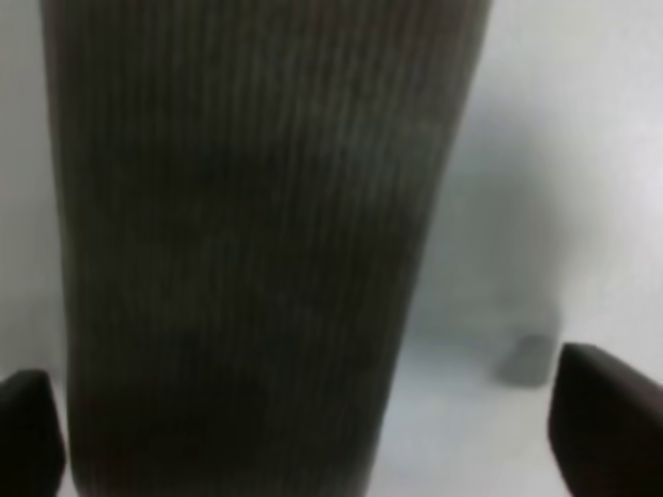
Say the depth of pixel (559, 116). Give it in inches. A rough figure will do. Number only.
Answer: 4
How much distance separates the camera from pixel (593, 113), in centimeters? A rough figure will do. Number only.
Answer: 10
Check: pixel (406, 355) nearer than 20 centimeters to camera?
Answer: yes
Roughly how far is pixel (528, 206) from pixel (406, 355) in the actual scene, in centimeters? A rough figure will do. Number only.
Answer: 4
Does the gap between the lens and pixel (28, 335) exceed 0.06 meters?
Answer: yes
